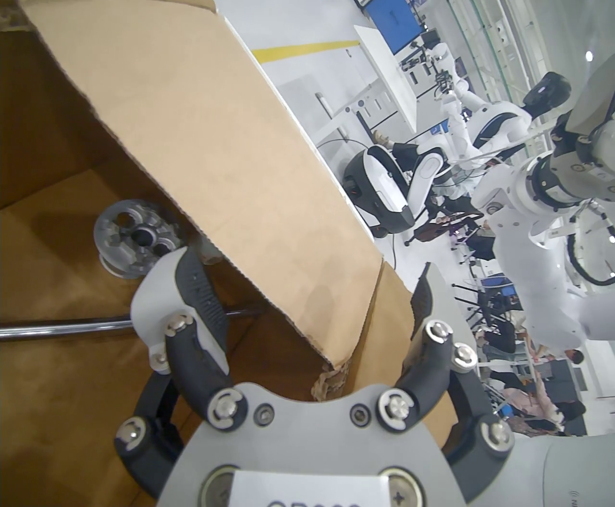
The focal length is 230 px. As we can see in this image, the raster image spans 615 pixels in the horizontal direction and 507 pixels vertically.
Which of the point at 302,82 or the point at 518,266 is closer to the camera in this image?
the point at 518,266

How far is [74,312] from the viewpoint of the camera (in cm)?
16.5

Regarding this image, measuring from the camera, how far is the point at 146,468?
5.7cm

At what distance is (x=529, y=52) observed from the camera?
16.982 ft

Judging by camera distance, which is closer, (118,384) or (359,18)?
(118,384)

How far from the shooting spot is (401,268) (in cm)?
229.6

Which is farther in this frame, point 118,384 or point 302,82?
point 302,82

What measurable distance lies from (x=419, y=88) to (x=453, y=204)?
4.056 feet

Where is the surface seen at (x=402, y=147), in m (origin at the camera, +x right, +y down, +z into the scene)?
(0.749, -0.892, 1.914)

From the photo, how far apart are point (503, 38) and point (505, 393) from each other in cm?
864.0

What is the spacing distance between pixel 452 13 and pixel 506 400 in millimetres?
9541

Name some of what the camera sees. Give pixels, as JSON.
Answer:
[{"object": "metal wheel", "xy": [132, 237]}, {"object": "rod", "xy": [61, 327]}]

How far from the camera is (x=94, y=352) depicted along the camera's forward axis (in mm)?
167

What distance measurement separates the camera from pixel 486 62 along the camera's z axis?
20.814 ft

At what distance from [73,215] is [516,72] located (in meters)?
9.208

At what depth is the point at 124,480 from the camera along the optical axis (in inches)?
6.06

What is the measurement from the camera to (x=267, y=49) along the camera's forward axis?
1.644 metres

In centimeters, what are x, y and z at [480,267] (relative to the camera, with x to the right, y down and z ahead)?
(326.1, 27.4, 442.0)
